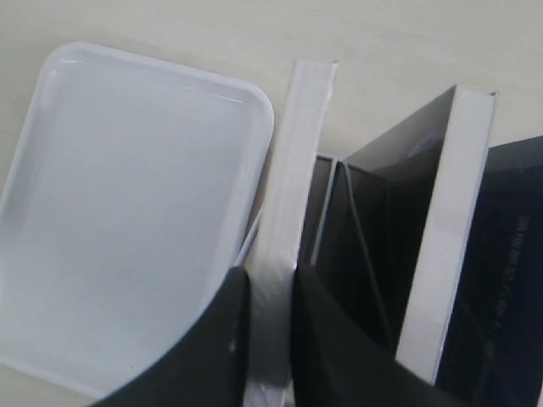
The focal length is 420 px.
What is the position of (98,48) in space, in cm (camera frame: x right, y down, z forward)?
(-14.0, -11.2, 34.5)

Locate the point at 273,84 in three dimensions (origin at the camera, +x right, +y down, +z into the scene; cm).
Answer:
(0.3, -8.1, 33.4)

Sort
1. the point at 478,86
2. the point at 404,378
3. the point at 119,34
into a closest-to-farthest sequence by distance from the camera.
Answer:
the point at 404,378
the point at 478,86
the point at 119,34

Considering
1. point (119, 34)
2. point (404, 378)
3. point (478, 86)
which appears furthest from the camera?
point (119, 34)

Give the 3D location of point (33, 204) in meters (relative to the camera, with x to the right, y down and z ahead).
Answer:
(-0.192, 0.015, 0.342)

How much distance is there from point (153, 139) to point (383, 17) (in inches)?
8.14

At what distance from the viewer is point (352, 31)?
332mm

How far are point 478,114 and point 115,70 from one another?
30.5 centimetres

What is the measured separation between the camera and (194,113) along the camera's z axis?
1.102ft

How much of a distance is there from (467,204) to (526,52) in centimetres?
27.4

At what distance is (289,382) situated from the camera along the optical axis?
10.5 cm

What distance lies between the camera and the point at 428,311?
0.354ft

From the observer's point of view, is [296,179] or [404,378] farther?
[296,179]

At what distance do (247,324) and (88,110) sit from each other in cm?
29.7

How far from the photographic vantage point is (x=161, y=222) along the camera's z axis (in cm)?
33.0

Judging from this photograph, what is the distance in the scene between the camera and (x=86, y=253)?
334 millimetres

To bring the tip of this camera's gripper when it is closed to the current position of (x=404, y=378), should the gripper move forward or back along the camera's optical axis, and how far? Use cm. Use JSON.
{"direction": "back", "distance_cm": 5.2}

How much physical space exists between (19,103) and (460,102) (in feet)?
1.168

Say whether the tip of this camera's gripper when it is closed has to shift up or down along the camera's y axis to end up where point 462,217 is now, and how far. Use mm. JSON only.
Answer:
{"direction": "up", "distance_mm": 24}

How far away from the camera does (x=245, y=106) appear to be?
331 millimetres

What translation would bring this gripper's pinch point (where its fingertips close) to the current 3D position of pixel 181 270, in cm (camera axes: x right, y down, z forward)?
(-6.8, 3.3, 20.5)

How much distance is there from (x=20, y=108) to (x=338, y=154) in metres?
0.266

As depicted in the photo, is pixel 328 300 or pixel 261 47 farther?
pixel 261 47

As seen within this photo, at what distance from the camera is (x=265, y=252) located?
0.109m

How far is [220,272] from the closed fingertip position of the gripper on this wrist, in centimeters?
20.8

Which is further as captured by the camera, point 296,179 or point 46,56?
point 46,56

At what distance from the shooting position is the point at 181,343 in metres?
0.078
